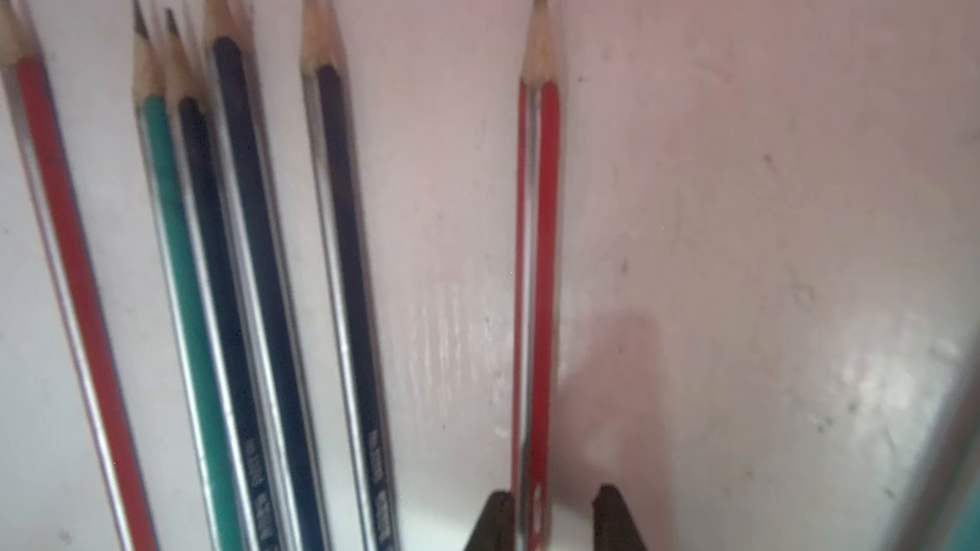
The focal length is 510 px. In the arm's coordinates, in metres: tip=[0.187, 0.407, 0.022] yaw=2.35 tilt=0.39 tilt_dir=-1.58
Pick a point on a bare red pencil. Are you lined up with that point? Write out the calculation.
Bare red pencil: at (538, 259)
Where the gripper would land: (574, 486)
Gap right in the image ≈ -0.006 m
Gap up in the image ≈ 0.044 m
Image right, in the arm's axes = (cos(yaw), sin(yaw)) = (cos(2.35), sin(2.35)) = (-0.703, 0.711)
Image up, in the arm's axes = (-sin(yaw), cos(yaw)) = (-0.711, -0.703)
Move = gap right × image right + gap up × image up = -0.006 × (-0.703, 0.711) + 0.044 × (-0.711, -0.703) = (-0.027, -0.035) m
Target = tip + move = (0.187, 0.407) + (-0.027, -0.035) = (0.160, 0.372) m
Distance to move = √((-0.027)² + (-0.035)²) = 0.044 m
Lined up (within 0.02 m)? 0.044 ≥ 0.02, so no
